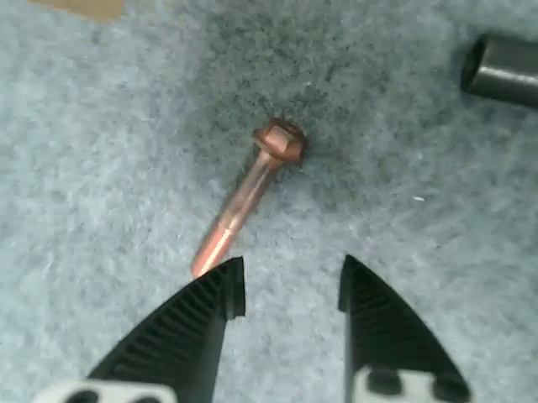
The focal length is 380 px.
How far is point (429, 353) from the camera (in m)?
0.080
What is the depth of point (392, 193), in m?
0.136
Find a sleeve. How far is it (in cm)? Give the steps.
Location: (502, 69)
Edges: (497, 99), (511, 37)
Size in pixels = √((511 − 497)² + (99 − 37)²) = 64 px
Physical size ≈ 1.8 cm
Depth = focal length × physical size / size in pixels = 380 × 1.8 / 64 = 10.7 cm
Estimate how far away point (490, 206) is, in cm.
13.3
